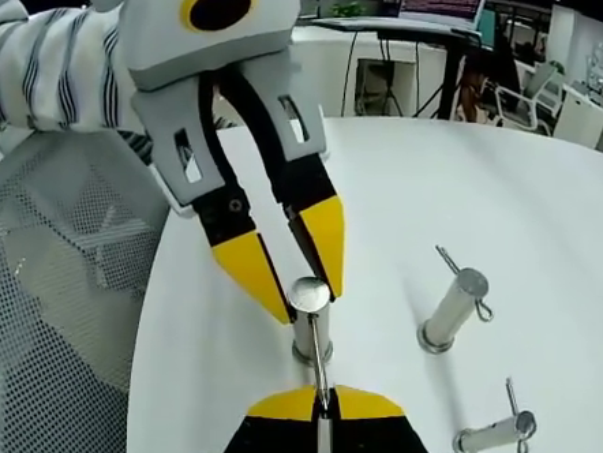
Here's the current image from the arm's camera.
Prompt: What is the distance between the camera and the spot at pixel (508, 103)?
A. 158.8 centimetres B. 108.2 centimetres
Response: A

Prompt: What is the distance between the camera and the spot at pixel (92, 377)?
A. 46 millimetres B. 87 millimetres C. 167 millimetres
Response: C

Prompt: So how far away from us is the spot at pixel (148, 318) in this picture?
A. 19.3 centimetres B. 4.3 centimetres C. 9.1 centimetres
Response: A

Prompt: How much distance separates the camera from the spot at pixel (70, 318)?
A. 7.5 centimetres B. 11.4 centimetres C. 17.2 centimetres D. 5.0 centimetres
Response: C

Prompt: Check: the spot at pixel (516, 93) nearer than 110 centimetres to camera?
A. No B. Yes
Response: A

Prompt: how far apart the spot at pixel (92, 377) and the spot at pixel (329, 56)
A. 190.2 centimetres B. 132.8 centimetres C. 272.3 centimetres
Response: A

